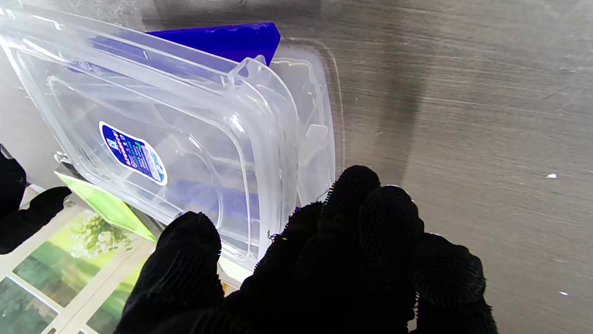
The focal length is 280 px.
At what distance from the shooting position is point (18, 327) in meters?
0.504

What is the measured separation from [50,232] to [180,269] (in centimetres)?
85.4

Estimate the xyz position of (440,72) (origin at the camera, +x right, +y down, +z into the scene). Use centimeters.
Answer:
(6.9, -4.5, 14.2)

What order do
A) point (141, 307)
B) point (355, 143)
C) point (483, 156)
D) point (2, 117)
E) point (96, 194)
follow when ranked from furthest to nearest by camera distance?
1. point (2, 117)
2. point (96, 194)
3. point (355, 143)
4. point (483, 156)
5. point (141, 307)

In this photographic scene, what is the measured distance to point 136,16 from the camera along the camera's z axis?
0.194 m

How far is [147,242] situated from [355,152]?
0.589 metres

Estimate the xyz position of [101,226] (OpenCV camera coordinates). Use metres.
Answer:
(-0.488, 0.147, 0.666)

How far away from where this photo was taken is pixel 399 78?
152 mm

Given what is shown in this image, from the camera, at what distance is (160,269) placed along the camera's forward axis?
0.281 feet

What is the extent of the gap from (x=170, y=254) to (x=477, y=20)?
5.90 inches

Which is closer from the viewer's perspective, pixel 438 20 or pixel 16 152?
pixel 438 20

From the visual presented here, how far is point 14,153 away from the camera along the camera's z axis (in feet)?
2.052

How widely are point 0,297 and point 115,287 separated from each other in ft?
0.946

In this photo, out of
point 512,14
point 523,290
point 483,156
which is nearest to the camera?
point 512,14

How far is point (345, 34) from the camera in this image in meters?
0.147

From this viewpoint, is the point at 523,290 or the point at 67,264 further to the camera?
the point at 67,264

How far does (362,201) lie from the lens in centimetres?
10.9

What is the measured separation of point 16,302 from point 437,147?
2.746 ft

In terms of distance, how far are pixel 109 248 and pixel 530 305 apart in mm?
732

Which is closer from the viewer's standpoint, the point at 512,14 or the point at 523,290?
the point at 512,14

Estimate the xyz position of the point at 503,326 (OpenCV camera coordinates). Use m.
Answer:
(0.202, 0.156, 0.277)

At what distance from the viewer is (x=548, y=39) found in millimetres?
117

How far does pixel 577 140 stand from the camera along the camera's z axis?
0.138 meters
